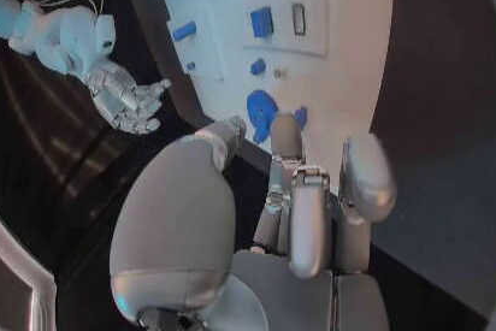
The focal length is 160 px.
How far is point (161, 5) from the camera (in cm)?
29.1
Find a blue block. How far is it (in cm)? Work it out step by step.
Position in the image: (261, 22)
Edges: (259, 8), (264, 36)
Size in the image = √((264 − 259)² + (36 − 8)²) = 28 px
True size ≈ 2.3 cm
Depth = focal length × true size / size in the image = 160 × 2.3 / 28 = 13.1 cm
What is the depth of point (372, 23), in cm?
8.6
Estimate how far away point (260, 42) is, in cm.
17.3
